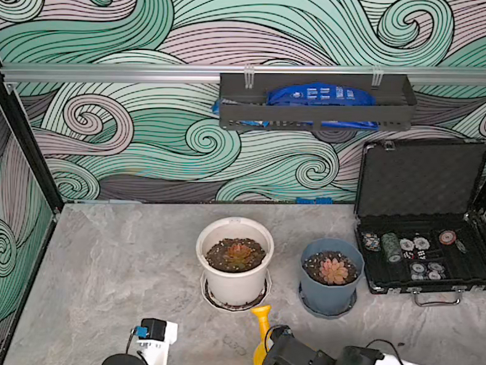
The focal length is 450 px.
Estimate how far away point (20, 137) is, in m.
1.073
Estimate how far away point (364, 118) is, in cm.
91.1
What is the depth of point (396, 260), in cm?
108.1
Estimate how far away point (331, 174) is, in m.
1.213
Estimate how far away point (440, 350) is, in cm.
95.9
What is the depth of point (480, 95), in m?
1.032
